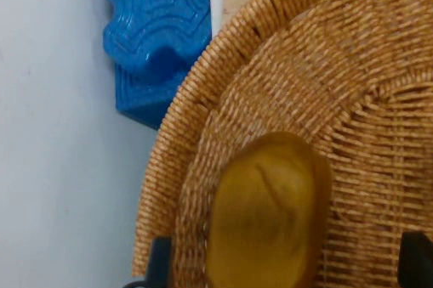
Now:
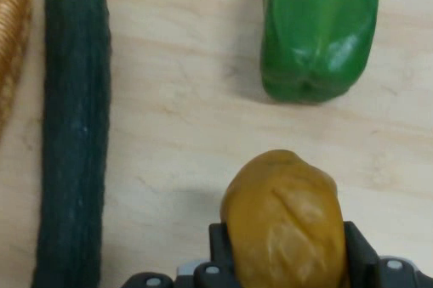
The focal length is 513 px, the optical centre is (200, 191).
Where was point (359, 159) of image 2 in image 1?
out of view
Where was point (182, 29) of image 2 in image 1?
out of view
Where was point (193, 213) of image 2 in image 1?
out of view
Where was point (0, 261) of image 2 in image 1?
out of view
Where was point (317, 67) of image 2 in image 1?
out of view
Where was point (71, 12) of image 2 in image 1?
out of view
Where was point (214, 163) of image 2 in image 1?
out of view
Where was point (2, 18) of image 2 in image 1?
out of view
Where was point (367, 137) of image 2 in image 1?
out of view
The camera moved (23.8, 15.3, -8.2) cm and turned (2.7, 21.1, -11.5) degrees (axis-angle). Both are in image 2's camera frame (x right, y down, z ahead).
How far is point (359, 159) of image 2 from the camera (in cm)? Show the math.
In image 1: out of view, so can't triangulate
Estimated depth ≈ 31.7 cm
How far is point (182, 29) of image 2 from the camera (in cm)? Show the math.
In image 1: out of view, so can't triangulate
Estimated depth ≈ 34.3 cm
